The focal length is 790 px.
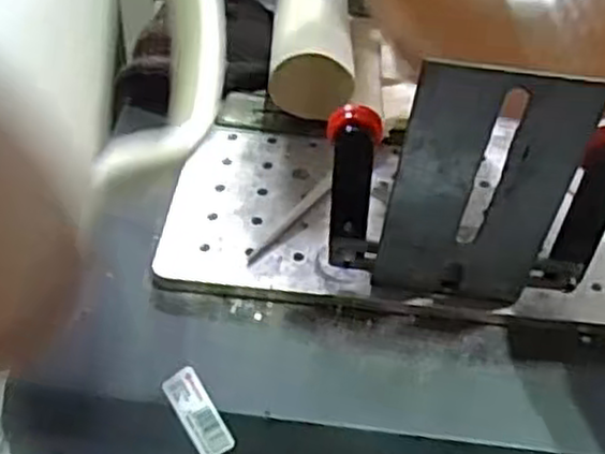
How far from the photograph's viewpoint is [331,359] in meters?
0.38

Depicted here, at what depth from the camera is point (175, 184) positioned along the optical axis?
456mm

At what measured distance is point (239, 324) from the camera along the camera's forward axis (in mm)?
388

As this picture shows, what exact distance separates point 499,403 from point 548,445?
2.7cm

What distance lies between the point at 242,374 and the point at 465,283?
0.12m

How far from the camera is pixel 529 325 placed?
39.9 cm

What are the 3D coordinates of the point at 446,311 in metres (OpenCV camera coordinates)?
(0.070, 0.042, 0.397)

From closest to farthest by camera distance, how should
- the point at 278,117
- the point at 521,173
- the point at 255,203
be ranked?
the point at 521,173
the point at 255,203
the point at 278,117

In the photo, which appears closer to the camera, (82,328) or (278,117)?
(82,328)

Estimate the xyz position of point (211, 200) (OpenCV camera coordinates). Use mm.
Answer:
(-51, -15, 444)

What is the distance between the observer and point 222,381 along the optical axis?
36.2 cm

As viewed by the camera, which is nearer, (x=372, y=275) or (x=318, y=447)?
(x=318, y=447)

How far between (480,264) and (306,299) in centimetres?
8.6

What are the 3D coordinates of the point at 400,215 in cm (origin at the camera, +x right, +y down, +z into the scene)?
(4.4, -0.5, 36.9)

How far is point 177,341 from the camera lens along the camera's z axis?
377 millimetres

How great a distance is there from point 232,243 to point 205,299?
37mm

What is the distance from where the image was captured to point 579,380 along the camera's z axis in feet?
1.24

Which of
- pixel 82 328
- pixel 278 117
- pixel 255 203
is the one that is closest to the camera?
pixel 82 328

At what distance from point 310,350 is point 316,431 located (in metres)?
0.04

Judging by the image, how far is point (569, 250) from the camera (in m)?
0.38

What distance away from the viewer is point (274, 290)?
0.40 metres

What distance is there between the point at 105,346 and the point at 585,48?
12.51 inches

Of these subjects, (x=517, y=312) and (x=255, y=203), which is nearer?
(x=517, y=312)
